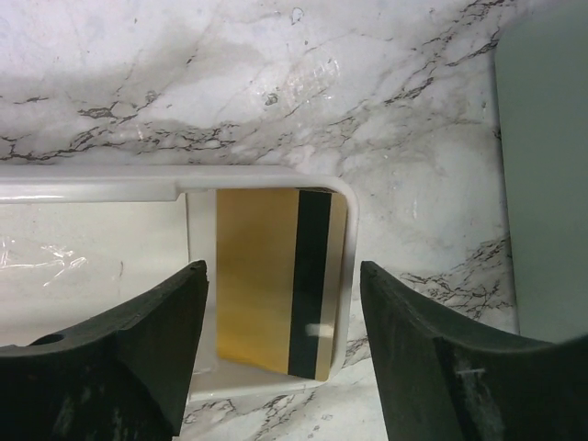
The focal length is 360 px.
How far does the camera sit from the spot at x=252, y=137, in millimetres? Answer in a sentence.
From where the picture was taken, the spot at x=252, y=137 is about 185 millimetres away.
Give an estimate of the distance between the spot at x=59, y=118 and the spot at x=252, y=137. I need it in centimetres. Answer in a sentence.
Taking depth into account, the spot at x=59, y=118 and the spot at x=252, y=137 are 8.9 centimetres apart.
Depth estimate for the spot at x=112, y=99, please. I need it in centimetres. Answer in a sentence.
The spot at x=112, y=99 appears at a camera distance of 16.6 centimetres.
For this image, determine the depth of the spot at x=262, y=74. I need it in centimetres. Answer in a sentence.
From the lens, the spot at x=262, y=74 is about 17.7 centimetres away.
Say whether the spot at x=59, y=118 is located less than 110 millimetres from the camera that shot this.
no
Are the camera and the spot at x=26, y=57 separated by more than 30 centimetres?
no
